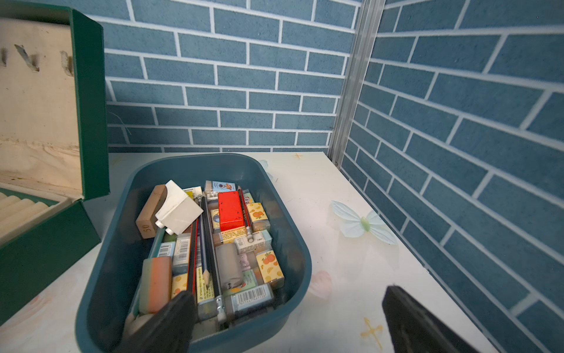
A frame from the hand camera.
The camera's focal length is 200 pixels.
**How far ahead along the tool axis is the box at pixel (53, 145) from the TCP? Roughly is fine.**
16 cm

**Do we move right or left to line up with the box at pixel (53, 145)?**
Left

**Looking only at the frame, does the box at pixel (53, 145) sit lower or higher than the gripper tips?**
Higher

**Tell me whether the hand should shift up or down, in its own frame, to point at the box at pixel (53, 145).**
Up

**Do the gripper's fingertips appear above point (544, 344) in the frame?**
Yes

